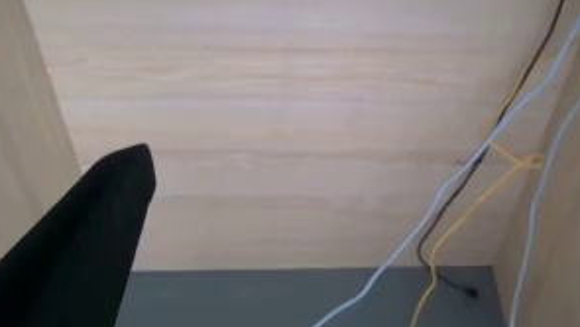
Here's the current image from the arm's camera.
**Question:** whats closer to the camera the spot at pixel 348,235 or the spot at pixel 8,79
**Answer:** The spot at pixel 8,79.

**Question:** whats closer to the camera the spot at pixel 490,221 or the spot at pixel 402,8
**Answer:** The spot at pixel 402,8.

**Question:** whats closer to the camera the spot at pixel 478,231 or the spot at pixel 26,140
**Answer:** The spot at pixel 26,140.

